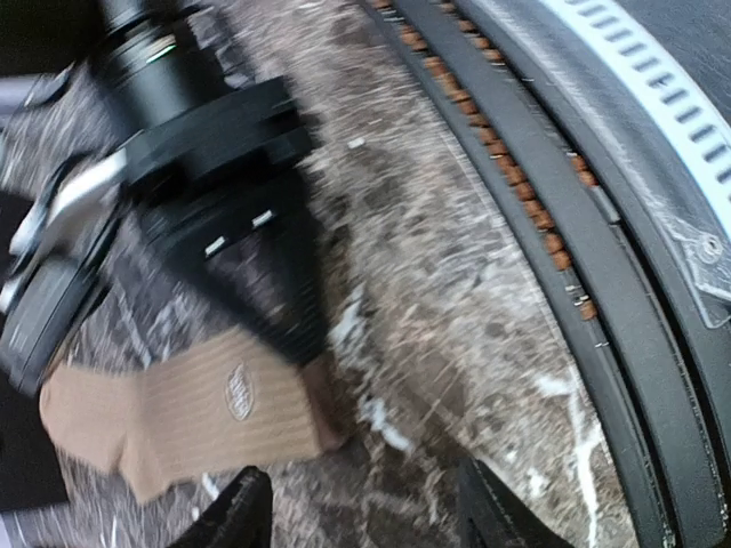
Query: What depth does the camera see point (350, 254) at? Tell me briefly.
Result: About 7.1 in from the camera.
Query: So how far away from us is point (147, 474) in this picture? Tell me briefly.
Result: Close to 8.2 in.
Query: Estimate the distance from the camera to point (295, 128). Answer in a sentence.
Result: It's about 5.0 in away.
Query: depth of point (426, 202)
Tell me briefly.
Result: Estimated at 6.7 in.
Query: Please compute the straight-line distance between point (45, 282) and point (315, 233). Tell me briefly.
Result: ~4.2 in
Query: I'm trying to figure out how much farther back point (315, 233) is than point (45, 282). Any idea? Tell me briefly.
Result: 2.0 in behind.
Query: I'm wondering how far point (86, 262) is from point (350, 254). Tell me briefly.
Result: Around 4.5 in.
